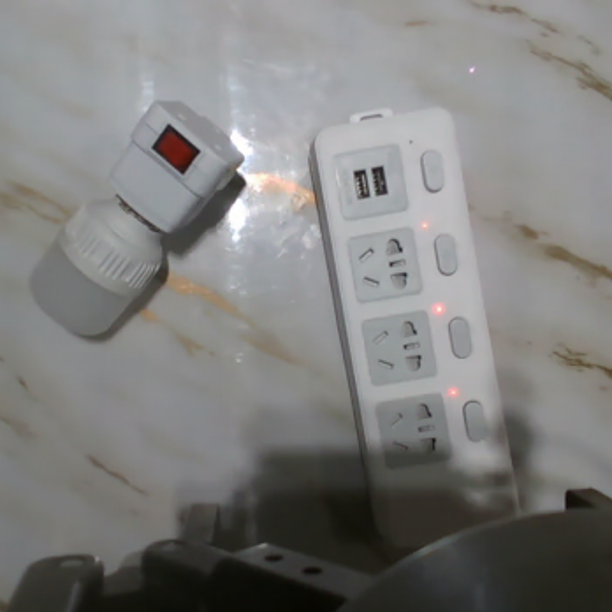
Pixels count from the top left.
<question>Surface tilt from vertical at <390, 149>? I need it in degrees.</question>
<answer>88</answer>
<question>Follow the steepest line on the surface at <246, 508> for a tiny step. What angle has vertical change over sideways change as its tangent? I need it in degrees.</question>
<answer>0</answer>
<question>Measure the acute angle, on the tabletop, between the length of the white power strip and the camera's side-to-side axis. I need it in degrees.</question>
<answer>80</answer>
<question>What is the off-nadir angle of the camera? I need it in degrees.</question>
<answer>4</answer>
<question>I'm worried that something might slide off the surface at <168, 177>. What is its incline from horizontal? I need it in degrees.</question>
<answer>24</answer>
